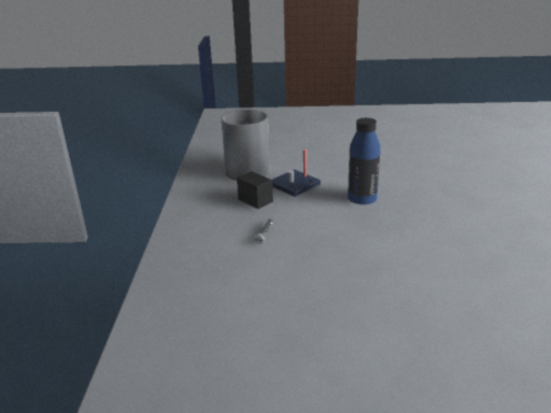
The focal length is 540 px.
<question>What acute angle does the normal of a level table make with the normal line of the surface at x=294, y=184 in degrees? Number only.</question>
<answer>5</answer>
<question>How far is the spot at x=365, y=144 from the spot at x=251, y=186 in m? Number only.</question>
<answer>0.186</answer>
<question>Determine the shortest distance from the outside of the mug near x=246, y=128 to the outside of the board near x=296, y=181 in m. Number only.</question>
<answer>0.026</answer>
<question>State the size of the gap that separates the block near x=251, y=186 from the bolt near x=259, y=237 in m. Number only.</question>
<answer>0.049</answer>
